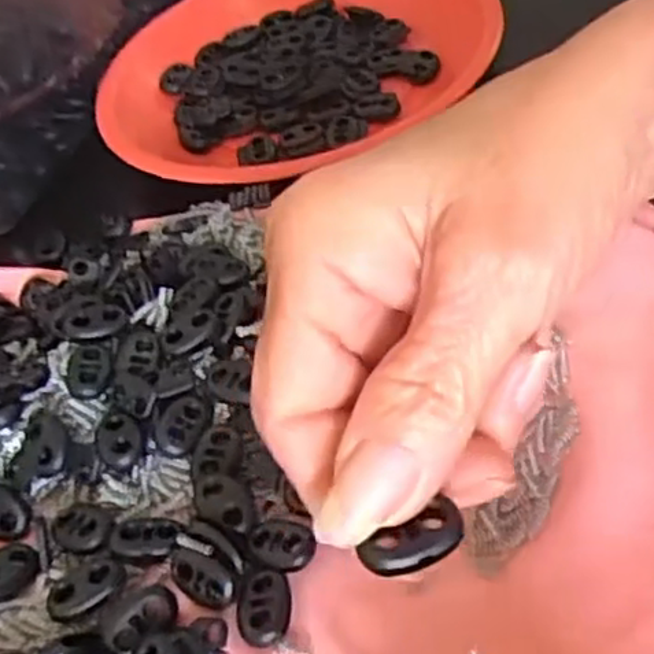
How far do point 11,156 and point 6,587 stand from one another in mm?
209

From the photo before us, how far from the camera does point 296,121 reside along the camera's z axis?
41.0cm

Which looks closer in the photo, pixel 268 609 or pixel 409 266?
pixel 409 266

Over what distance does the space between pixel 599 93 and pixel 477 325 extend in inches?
2.42

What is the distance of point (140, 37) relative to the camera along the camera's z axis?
46.1cm

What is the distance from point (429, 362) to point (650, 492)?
113mm

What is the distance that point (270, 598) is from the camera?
0.838ft

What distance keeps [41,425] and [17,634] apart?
0.206ft

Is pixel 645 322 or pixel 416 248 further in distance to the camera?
pixel 645 322

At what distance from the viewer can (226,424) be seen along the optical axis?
11.72 inches

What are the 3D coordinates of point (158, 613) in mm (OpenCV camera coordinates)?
(-46, 79, 256)

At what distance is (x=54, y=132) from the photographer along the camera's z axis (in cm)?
44.0

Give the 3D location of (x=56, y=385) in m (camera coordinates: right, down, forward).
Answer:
(-0.090, 0.019, 0.309)

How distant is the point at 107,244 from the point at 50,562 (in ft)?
0.476

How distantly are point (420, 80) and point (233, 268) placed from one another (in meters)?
0.145

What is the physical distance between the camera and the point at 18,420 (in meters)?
0.302

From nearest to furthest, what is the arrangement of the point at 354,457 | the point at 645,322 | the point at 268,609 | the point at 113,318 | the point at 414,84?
the point at 354,457, the point at 268,609, the point at 645,322, the point at 113,318, the point at 414,84

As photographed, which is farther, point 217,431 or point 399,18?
point 399,18

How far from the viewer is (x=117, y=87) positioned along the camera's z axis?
0.438 m

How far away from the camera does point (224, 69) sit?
1.446 feet

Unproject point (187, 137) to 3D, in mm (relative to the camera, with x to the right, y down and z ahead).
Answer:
(-66, -91, 420)

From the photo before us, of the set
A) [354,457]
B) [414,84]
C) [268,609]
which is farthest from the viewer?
[414,84]

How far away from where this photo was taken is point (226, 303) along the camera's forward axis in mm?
320
